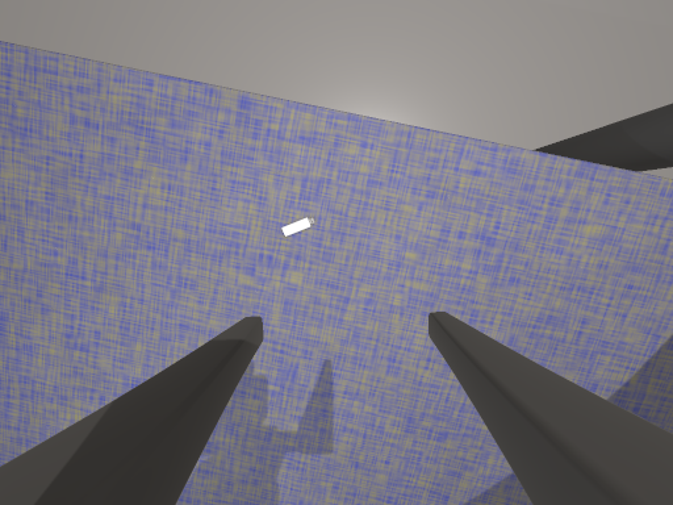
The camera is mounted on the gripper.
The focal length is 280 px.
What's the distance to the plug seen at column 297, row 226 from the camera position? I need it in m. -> 0.379
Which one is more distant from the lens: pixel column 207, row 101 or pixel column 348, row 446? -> pixel column 348, row 446
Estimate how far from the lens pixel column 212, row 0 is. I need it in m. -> 1.156
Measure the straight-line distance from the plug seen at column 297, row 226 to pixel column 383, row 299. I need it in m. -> 0.159
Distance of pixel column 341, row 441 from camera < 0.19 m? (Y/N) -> N.
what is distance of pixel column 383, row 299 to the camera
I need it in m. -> 0.396
